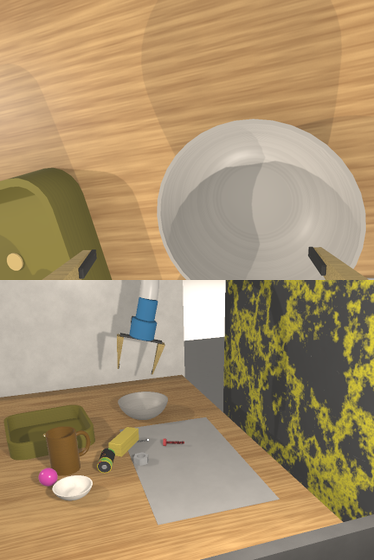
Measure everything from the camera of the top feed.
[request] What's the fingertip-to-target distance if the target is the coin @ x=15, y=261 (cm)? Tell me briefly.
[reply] Distance from the claw tips to the coin @ x=15, y=261 is estimated at 30.2 cm.
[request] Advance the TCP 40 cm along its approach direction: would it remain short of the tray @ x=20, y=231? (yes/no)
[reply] No.
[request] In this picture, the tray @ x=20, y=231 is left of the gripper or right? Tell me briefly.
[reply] The tray @ x=20, y=231 lies to the gripper's left.
